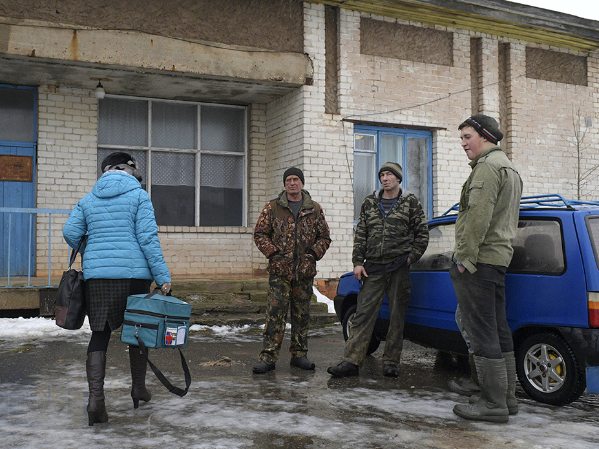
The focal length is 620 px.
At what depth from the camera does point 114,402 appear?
4495 millimetres

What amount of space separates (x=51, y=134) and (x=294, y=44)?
4029mm

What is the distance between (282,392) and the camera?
4.81 metres

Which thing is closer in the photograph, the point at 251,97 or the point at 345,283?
the point at 345,283

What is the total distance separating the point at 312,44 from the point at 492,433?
7.29 metres

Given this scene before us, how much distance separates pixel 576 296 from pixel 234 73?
20.5ft

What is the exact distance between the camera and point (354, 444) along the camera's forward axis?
3547mm

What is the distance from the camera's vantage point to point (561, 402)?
440 cm

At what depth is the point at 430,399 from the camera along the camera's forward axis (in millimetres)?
4629

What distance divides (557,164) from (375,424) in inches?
355

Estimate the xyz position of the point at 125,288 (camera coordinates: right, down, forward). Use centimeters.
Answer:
(-117, 43, 414)

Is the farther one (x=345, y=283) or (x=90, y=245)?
(x=345, y=283)

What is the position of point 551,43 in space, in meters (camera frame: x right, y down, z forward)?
(4.69, -3.36, 11.48)

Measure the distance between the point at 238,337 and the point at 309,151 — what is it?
11.1 feet

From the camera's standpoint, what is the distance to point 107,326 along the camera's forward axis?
13.6 feet

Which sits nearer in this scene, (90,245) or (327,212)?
(90,245)

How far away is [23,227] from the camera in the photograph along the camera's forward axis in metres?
9.43

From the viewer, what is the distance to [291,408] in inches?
170

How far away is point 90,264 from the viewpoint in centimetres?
411

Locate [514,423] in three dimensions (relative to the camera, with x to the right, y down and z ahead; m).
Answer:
(1.41, 1.31, 4.03)

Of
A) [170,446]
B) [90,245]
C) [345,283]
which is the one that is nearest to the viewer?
[170,446]

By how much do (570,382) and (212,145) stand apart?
7.56 m

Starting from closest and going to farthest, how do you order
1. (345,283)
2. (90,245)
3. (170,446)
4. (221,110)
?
1. (170,446)
2. (90,245)
3. (345,283)
4. (221,110)
